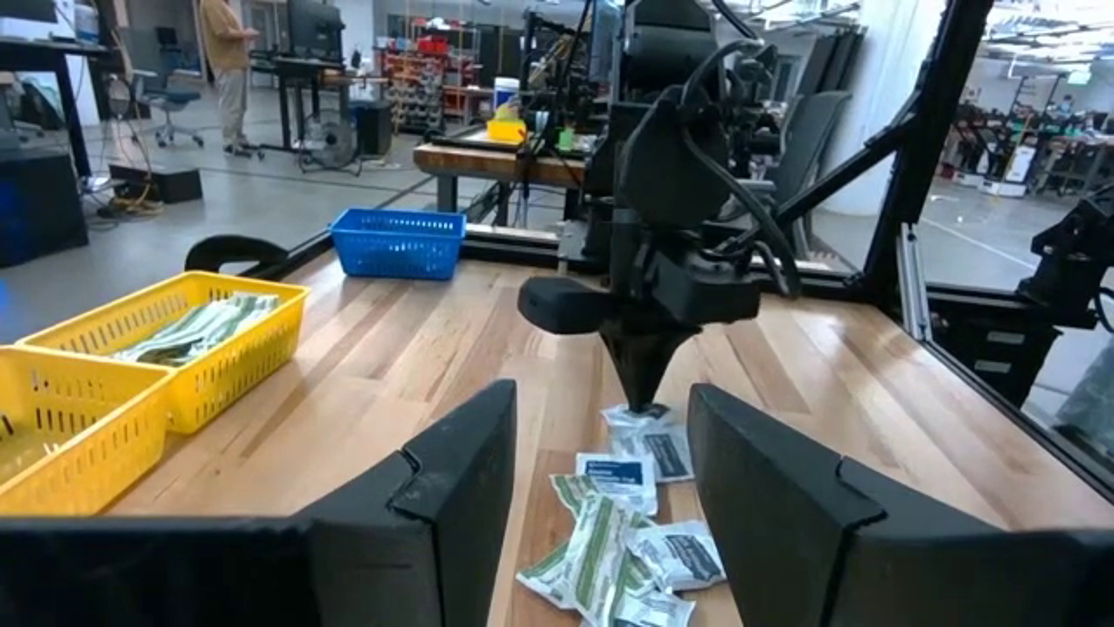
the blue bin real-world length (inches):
5.7
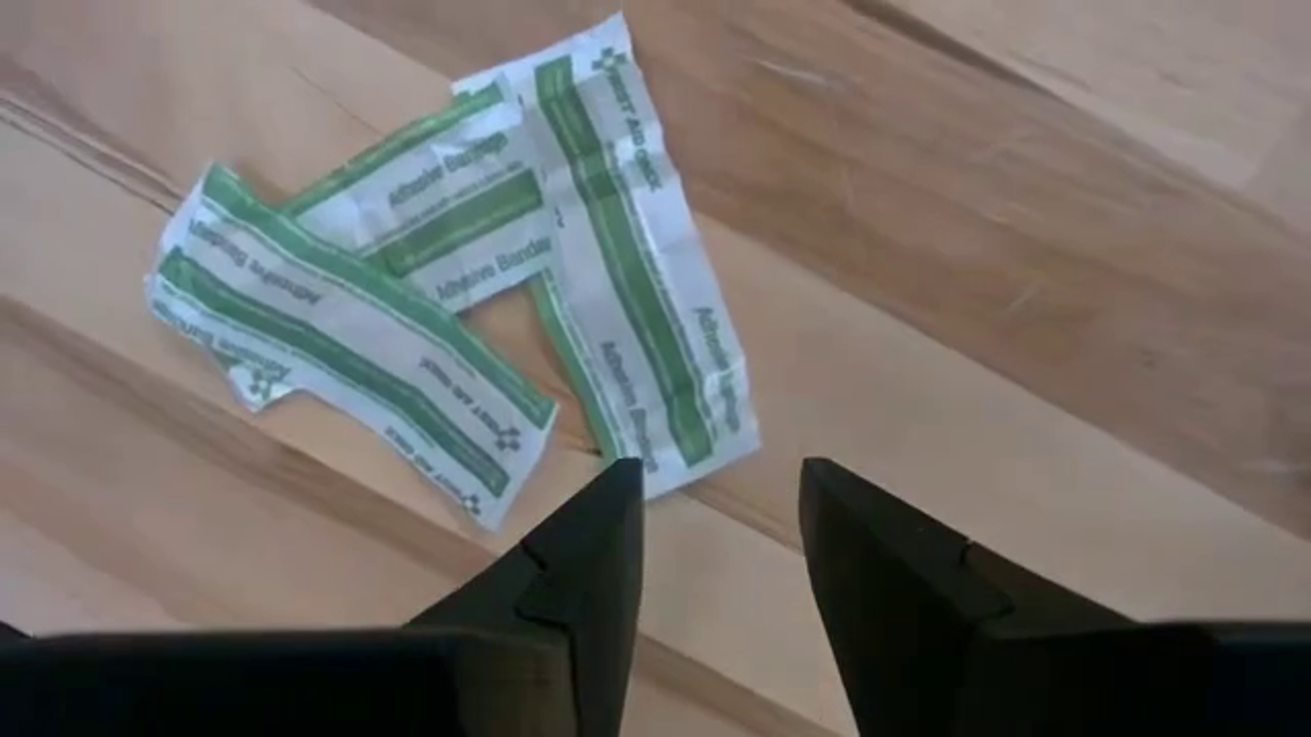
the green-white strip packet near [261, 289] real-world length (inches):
3.5
